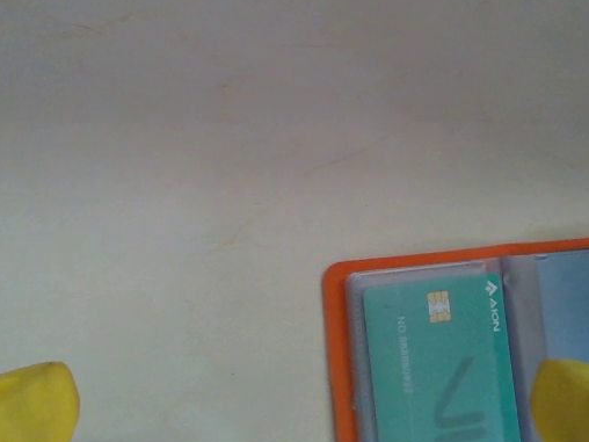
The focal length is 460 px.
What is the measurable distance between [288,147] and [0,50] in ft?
0.343

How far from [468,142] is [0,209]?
0.175 metres

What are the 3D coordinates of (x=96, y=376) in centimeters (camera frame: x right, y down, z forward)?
(-6.7, 5.2, 15.3)

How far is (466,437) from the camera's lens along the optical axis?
0.547ft

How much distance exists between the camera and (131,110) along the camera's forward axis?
0.528 feet

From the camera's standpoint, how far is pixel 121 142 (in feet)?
0.524

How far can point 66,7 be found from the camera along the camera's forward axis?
6.26 inches

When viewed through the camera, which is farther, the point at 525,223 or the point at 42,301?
the point at 525,223

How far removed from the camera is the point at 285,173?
17.0 centimetres

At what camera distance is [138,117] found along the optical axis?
6.35 inches

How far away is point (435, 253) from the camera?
178 millimetres

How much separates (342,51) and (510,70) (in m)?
0.074

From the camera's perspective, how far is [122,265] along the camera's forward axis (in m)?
0.157

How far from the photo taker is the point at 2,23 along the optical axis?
155mm

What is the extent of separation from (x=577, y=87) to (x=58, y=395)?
0.726 ft

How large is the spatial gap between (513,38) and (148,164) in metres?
0.159

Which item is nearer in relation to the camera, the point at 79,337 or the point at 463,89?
the point at 79,337

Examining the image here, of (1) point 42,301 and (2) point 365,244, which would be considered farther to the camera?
(2) point 365,244

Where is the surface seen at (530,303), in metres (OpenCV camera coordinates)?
(0.093, 0.032, 0.178)

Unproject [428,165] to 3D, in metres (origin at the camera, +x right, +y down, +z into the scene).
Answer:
(0.053, -0.022, 0.181)

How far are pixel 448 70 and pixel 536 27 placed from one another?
0.048m
